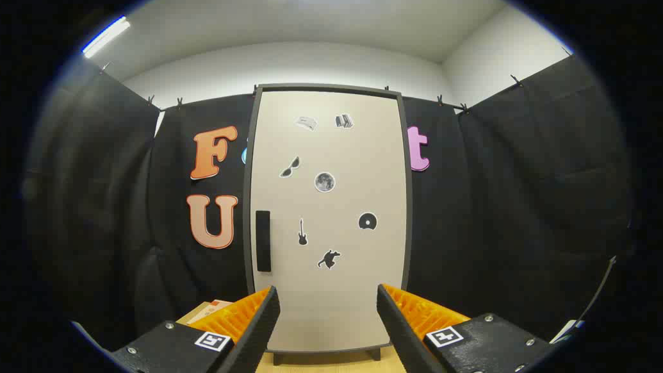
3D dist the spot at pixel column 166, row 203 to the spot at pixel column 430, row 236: 1446 mm
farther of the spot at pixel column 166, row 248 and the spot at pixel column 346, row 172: the spot at pixel column 166, row 248
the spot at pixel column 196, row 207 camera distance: 875 mm
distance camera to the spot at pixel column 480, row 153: 953 mm
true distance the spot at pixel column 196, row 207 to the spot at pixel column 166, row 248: 336 mm
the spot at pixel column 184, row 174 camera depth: 897 mm
